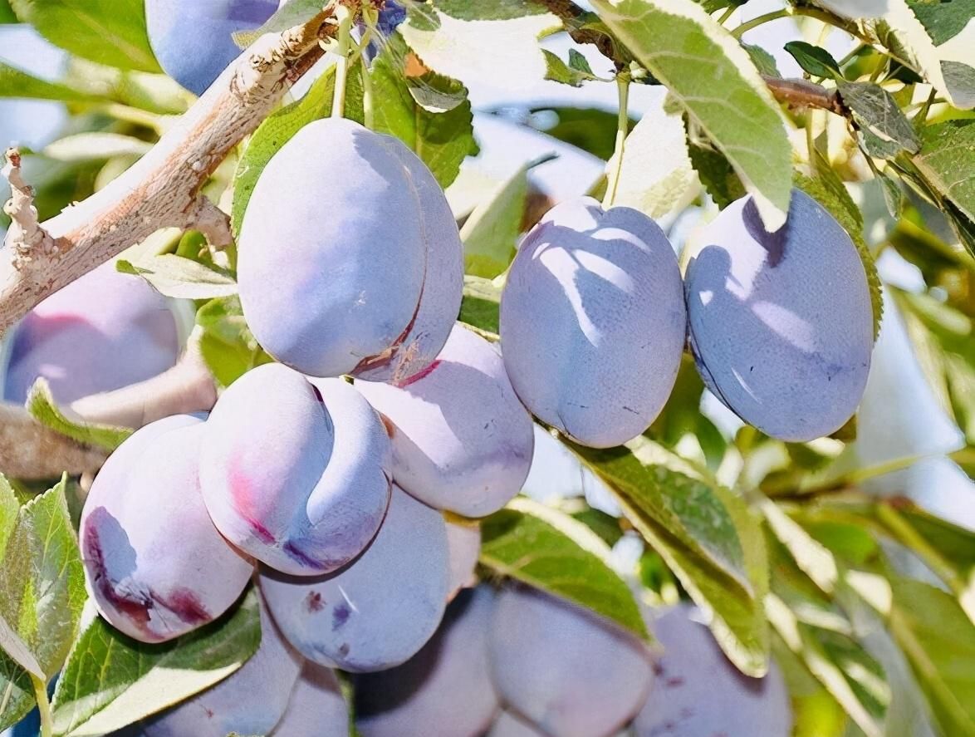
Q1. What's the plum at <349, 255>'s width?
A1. 1.6 inches

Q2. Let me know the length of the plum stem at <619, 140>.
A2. 1.1 inches

